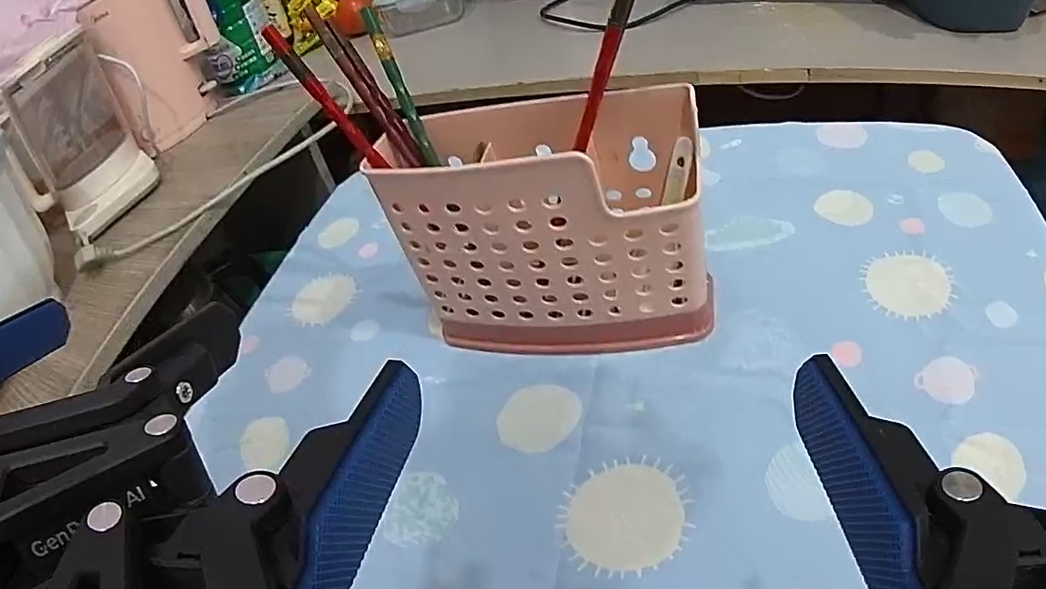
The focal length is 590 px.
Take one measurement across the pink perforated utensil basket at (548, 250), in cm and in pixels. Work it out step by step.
Real span ≈ 15.8 cm
Edge pixels: (525, 102), (551, 352)
Apparent span = √((551 − 525)² + (352 − 102)²) = 251 px
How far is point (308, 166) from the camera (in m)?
0.70
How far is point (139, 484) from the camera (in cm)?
7.1
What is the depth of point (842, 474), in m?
0.09
